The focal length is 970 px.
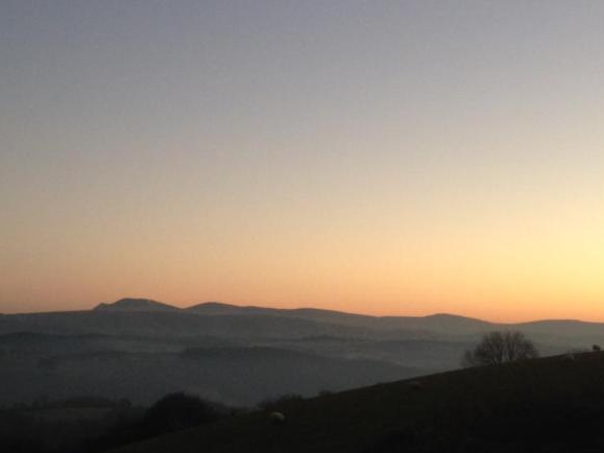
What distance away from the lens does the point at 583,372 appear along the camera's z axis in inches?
1077

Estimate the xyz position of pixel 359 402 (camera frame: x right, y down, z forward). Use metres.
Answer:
(1.64, 5.11, 28.94)

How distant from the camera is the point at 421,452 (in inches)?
662

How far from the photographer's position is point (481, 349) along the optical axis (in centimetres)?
5318

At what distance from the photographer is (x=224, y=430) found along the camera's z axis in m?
28.2

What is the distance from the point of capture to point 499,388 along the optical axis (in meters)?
26.6

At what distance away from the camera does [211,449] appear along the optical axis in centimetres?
2580

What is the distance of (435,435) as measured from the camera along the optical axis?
18044 millimetres

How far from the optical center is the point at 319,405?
29.9 metres

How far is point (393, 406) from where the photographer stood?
27083 mm
